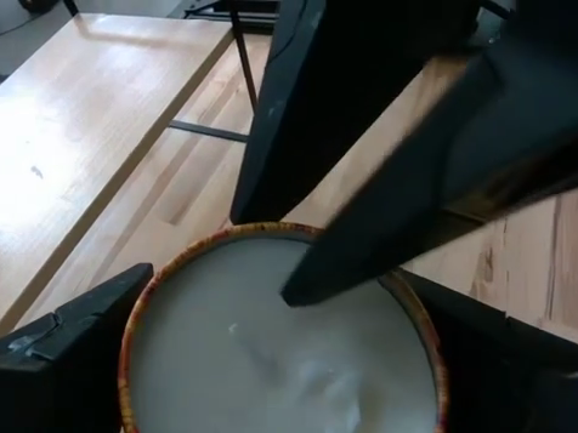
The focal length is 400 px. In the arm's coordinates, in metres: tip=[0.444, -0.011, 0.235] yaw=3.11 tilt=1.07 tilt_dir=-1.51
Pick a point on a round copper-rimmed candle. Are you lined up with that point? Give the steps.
Round copper-rimmed candle: pixel (278, 346)
Going straight down, the gripper lands at: (267, 290)
Gap right in the image ≈ 0.004 m
Gap up in the image ≈ -0.026 m
Image right, in the arm's axes = (cos(yaw), sin(yaw)) = (cos(3.11), sin(3.11)) = (-1.000, 0.032)
Image up, in the arm's axes = (-sin(yaw), cos(yaw)) = (-0.032, -1.000)
Move = gap right × image right + gap up × image up = 0.004 × (-1.000, 0.032) + (-0.026) × (-0.032, -1.000) = (-0.003, 0.026) m
New position = tip + move = (0.444, -0.011) + (-0.003, 0.026) = (0.441, 0.015) m
Distance to move = √((-0.003)² + 0.026²) = 0.026 m
Lined up (within 0.02 m)? 0.026 ≥ 0.02, so no
